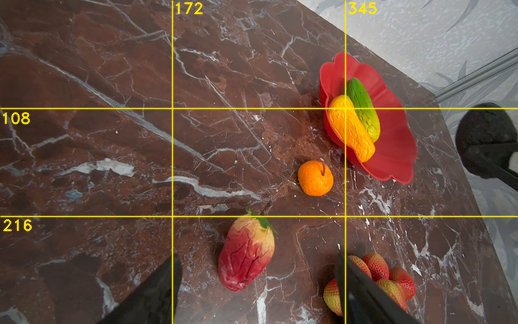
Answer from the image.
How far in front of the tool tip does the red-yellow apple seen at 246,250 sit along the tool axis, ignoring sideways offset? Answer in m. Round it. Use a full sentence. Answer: Moving straight along its axis, the tool tip reaches the level of the red-yellow apple seen at 246,250 after 0.06 meters.
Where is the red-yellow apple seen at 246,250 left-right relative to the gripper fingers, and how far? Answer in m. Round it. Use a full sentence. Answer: For the fingers to line up with the red-yellow apple seen at 246,250, the hand should shift 0.01 meters to the left.
